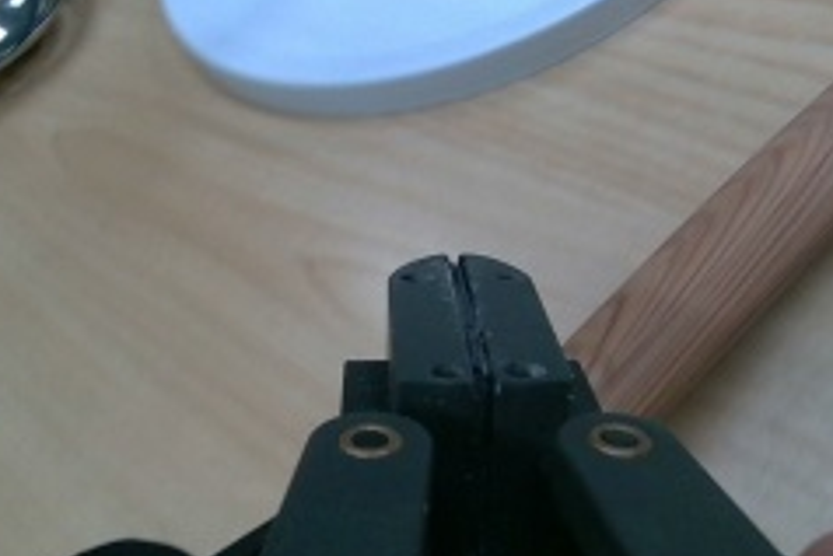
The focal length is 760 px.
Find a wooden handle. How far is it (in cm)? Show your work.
Pixel: (705, 284)
Endpoints: (748, 161), (827, 240)
Span in the image = √((827 - 748)² + (240 - 161)²) = 112 px
True span ≈ 2.0 cm
Depth = focal length · true span / span in the image = 760 · 2.0 / 112 = 13.6 cm
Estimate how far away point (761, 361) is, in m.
0.140
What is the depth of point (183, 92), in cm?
24.6
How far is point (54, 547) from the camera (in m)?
0.179
